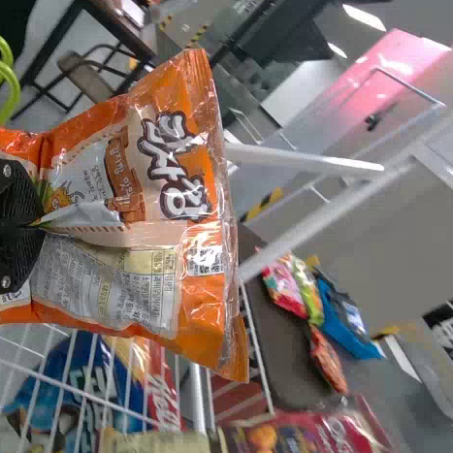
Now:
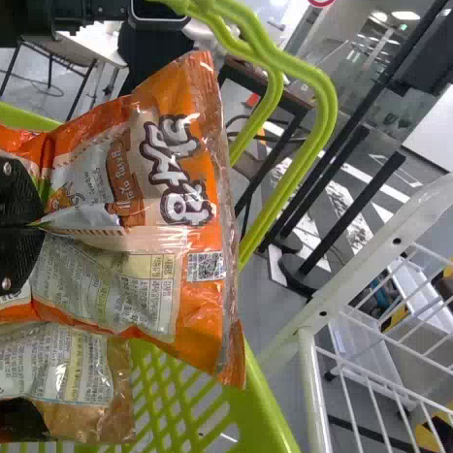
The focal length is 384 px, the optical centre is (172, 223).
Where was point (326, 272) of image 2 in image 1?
hidden
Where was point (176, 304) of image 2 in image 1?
moved
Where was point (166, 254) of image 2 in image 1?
moved
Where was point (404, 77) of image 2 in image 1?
[246, 46]
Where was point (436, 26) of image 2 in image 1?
[275, 7]
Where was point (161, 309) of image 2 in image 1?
moved
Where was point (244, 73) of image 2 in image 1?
[99, 5]
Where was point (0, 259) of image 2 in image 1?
on the gripper
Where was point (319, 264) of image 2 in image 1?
hidden
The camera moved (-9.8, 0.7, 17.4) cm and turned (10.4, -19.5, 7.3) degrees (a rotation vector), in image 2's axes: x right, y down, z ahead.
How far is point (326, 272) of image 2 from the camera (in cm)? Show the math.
Match in image 1: hidden, so can't triangulate
Estimated depth ≈ 246.6 cm
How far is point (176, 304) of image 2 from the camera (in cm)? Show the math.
Match in image 1: it moved, so can't triangulate
Estimated depth ≈ 14.4 cm
